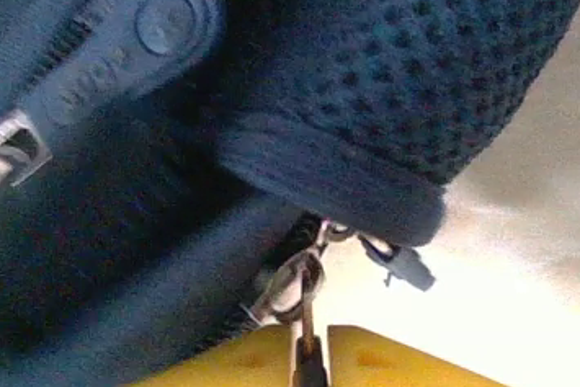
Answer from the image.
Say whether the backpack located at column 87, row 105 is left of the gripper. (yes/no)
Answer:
yes
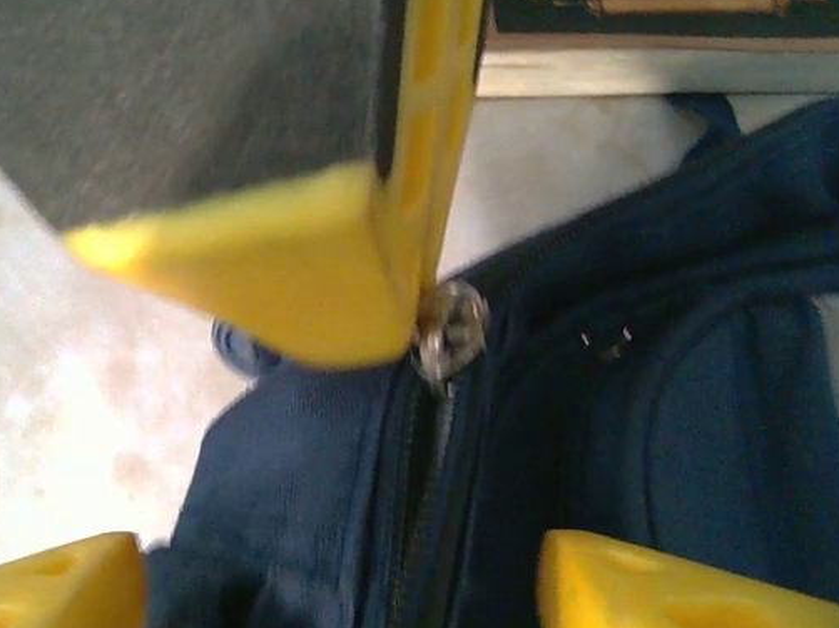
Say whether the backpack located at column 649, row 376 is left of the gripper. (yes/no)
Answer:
no
